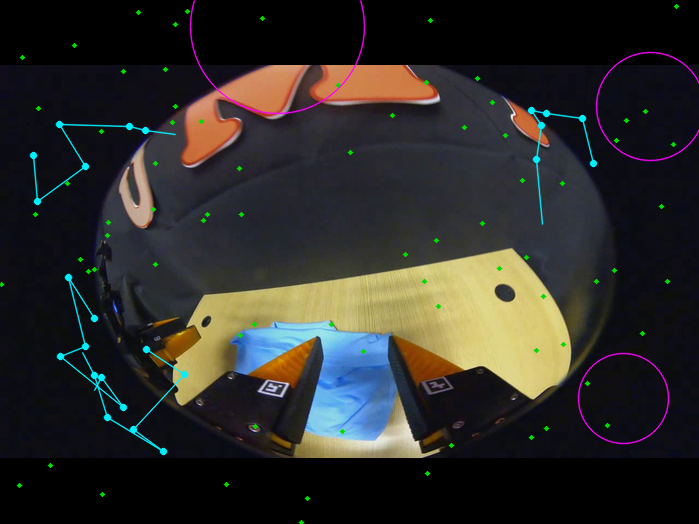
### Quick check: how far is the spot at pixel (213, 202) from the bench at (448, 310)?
About 18.5 inches.

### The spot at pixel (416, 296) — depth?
About 13.1 inches.

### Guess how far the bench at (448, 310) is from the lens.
About 11.1 inches.

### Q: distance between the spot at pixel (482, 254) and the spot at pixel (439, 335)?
About 11.0 inches.

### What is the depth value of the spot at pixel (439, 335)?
About 9.8 inches.

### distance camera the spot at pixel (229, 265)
About 13.9 inches.

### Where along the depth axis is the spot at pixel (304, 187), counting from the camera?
About 8.2 inches.

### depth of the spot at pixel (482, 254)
About 14.3 inches.

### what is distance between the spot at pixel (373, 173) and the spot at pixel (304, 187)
About 3.7 inches.

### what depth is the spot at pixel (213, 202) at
About 8.0 inches.

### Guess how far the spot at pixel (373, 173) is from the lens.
About 7.6 inches.

